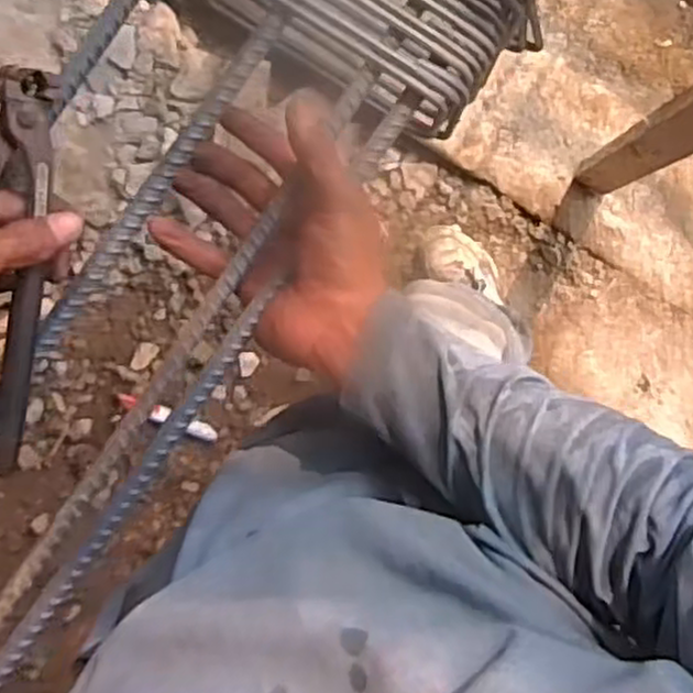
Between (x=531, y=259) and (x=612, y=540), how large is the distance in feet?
3.320

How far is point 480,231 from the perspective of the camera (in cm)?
135.9

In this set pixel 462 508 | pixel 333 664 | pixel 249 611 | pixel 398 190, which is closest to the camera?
pixel 333 664

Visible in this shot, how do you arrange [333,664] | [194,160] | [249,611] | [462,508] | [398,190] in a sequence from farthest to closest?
[398,190], [194,160], [462,508], [249,611], [333,664]

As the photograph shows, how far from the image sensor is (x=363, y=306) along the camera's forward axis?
462 millimetres

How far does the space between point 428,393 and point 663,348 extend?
104.0 cm

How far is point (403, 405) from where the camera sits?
448mm

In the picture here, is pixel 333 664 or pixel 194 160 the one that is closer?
pixel 333 664

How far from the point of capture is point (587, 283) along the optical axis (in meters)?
1.341

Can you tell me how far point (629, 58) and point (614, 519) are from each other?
44.17 inches

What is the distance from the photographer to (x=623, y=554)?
1.300 ft

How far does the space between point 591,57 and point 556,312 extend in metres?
0.448

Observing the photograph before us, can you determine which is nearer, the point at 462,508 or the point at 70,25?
the point at 462,508

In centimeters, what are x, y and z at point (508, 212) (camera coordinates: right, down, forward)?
(27.8, -22.8, 133.9)

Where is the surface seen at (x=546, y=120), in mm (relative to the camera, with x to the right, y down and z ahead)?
(338, -382, 1301)

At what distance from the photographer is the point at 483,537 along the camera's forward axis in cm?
44.2

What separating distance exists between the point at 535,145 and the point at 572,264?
0.703 ft

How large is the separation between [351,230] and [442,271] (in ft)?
2.890

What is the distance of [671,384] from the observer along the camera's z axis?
1359 millimetres

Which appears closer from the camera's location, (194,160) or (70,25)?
(194,160)

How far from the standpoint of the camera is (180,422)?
514 mm

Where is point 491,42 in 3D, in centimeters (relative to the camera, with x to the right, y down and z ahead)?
(8.9, -18.7, 47.2)

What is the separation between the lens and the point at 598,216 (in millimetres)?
1316
